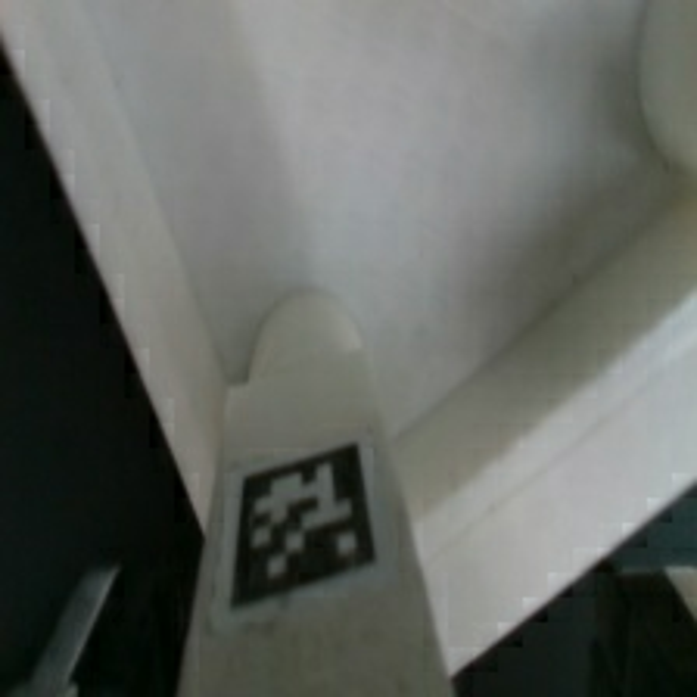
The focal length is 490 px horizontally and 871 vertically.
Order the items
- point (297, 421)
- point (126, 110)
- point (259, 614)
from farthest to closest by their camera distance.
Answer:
point (126, 110)
point (297, 421)
point (259, 614)

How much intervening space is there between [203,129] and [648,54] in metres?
0.111

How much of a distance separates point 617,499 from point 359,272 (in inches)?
2.77

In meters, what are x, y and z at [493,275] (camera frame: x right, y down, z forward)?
(0.038, -0.010, 0.133)

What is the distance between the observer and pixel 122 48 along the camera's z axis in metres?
0.113

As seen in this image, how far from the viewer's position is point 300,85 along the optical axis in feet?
0.390

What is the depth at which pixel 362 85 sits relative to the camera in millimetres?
121

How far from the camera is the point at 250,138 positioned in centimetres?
12.0

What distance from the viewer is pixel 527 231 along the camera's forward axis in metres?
0.132

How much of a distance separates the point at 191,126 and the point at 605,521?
0.113m

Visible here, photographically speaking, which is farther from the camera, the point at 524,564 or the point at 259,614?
the point at 524,564

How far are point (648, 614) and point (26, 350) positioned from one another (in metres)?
0.138

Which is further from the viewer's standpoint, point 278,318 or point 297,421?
point 278,318

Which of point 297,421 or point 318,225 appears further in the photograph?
point 318,225

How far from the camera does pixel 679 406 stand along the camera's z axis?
0.115 meters

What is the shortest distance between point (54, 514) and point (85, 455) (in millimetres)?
14

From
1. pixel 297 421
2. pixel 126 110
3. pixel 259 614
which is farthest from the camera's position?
pixel 126 110

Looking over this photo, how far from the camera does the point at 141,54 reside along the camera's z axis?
11.4 cm

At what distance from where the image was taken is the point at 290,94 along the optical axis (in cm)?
11.9

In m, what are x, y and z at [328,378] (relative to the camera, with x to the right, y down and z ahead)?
(-0.005, 0.004, 0.101)

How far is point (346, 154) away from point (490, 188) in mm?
38

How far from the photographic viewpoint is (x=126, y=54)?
4.46 inches

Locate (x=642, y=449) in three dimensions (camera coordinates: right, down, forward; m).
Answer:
(0.068, 0.014, 0.117)
